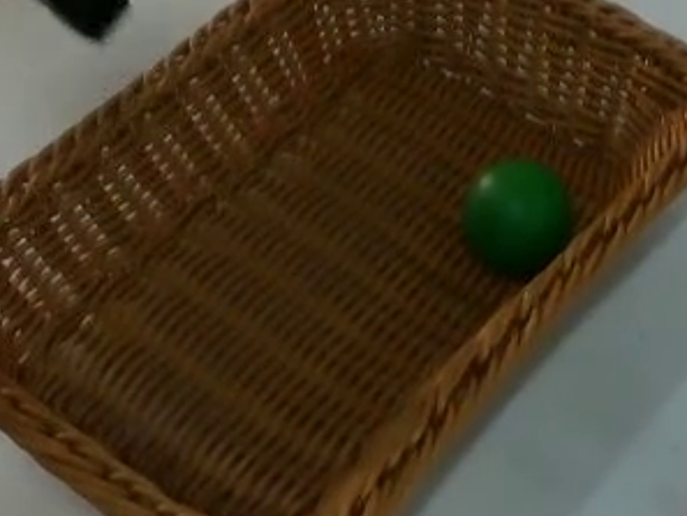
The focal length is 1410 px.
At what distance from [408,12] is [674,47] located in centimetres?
12.5

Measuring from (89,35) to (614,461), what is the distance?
251 millimetres

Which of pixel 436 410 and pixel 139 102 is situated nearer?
pixel 436 410

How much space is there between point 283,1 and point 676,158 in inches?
6.90

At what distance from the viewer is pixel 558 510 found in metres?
0.509

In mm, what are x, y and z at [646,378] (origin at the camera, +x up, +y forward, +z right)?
(-47, 547, 119)

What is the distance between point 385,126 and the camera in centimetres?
62.0

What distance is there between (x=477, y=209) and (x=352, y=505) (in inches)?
5.86

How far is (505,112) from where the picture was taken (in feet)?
2.056

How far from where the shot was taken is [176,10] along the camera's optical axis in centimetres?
68.8

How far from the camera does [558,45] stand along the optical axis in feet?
1.972

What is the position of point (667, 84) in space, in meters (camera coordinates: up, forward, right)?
(0.069, 0.573, 0.130)

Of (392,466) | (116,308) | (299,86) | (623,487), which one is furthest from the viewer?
(299,86)

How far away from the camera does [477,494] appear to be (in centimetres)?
51.3

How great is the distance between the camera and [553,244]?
21.32 inches

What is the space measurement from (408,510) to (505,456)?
0.143ft

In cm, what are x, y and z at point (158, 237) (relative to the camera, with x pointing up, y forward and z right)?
(0.8, 57.5, -7.4)

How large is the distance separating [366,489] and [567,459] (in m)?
0.106

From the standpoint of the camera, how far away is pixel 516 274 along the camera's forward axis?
553 millimetres

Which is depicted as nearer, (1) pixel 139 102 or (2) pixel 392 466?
(2) pixel 392 466

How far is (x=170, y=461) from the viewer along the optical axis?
0.511 meters

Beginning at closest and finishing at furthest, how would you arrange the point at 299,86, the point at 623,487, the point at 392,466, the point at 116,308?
the point at 392,466, the point at 623,487, the point at 116,308, the point at 299,86

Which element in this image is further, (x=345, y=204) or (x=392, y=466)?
(x=345, y=204)
